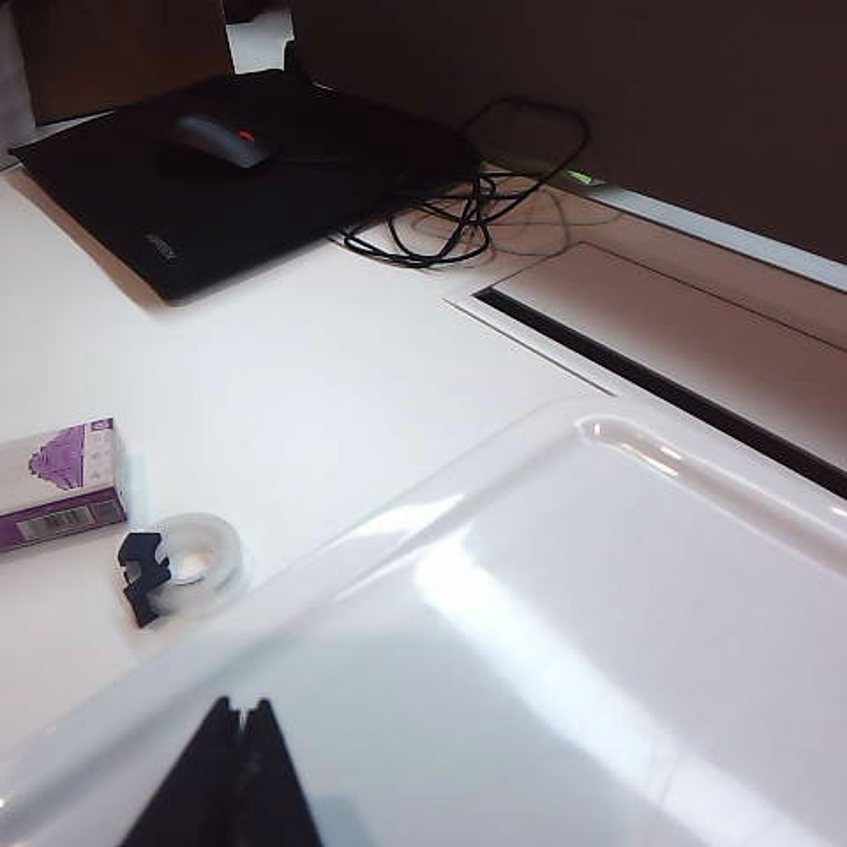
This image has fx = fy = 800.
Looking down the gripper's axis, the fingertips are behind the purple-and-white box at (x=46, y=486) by 9 inches.
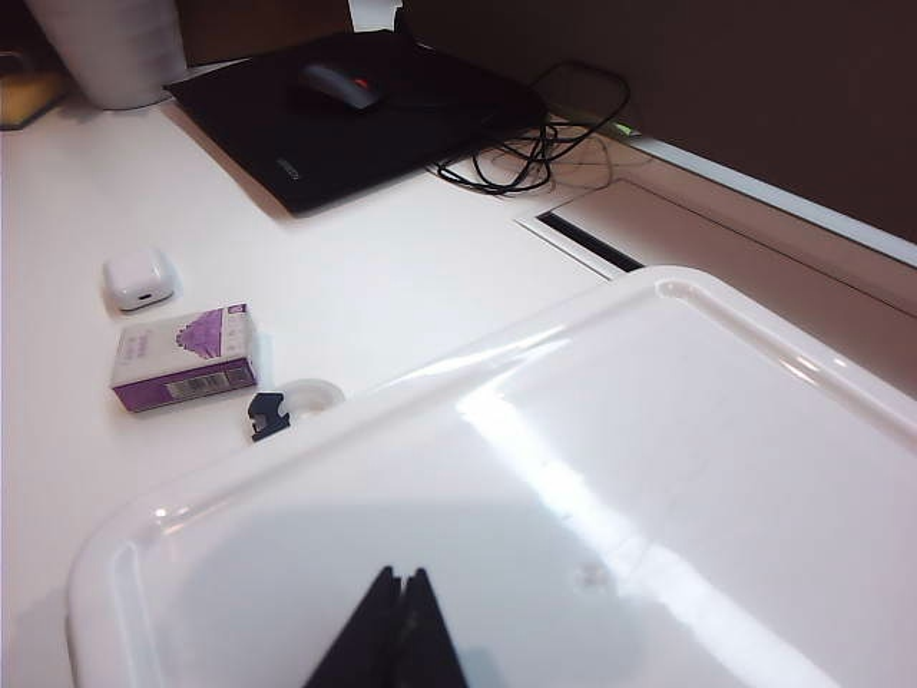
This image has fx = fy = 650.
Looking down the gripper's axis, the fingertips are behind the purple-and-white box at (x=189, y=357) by 11 inches.
